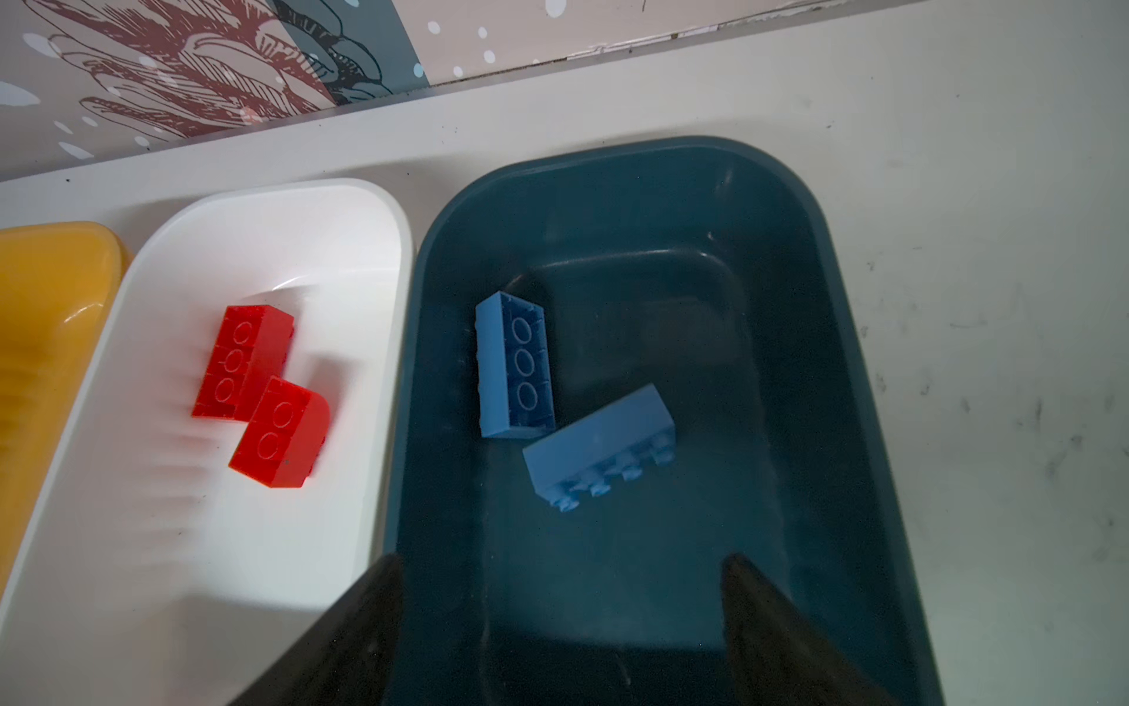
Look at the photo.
- Toward the long blue lego at (625, 435): must the red lego at (256, 329) shift left or right in the frame?
Options: right | left
- right
- Horizontally in the photo, is the path from the blue tub at (664, 243) to the white container at (178, 569) to the right or to the left?
Options: right | left
- left
- Answer down or up: on screen, which way is the red lego at (256, 329) from the long blue lego at (625, 435)?
Options: up | down
- up
- in the photo, does the white container at (178, 569) have to go down or up to get to the red lego at (256, 329)?
Options: up | down
- up
- Is the long blue lego at (625, 435) over 4.2 cm across?
Options: Yes | No
- No
- With the blue tub at (664, 243) as the fixed target, is the white container at (178, 569) moved down or up in the image?
Options: down | up
- up
